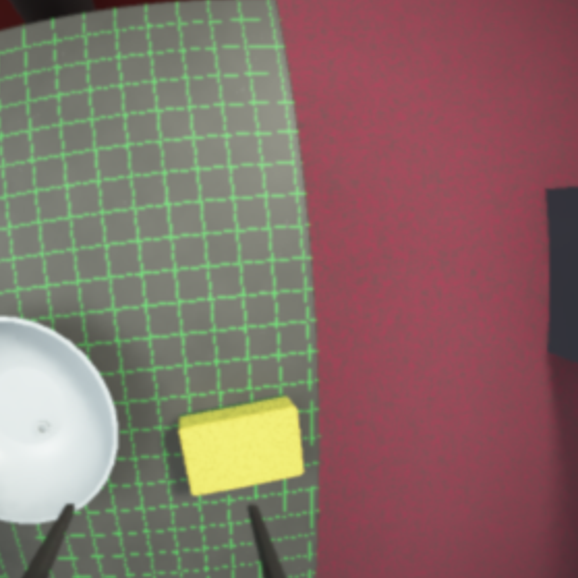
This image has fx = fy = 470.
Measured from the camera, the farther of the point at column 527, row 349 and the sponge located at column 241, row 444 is the point at column 527, row 349.
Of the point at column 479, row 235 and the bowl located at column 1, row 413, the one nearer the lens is the bowl located at column 1, row 413.
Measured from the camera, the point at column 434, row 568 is 1.31 m away.
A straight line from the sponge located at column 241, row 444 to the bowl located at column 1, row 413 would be 0.23 m long.
